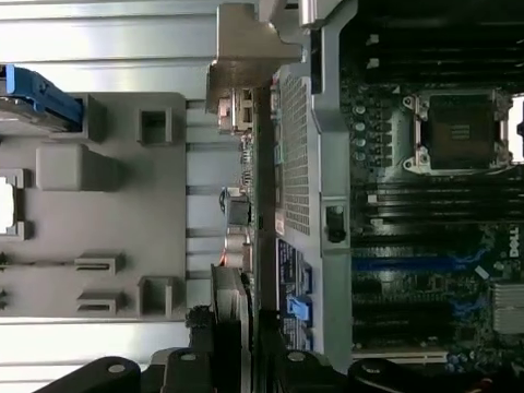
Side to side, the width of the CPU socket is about 8cm.
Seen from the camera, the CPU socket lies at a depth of 38cm.
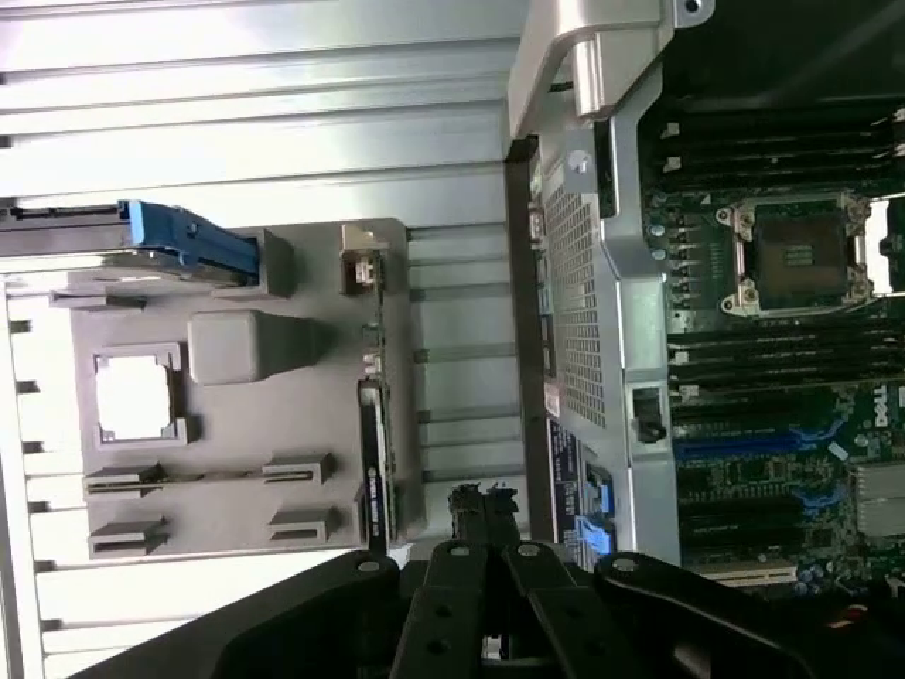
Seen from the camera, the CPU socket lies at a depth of 35cm.
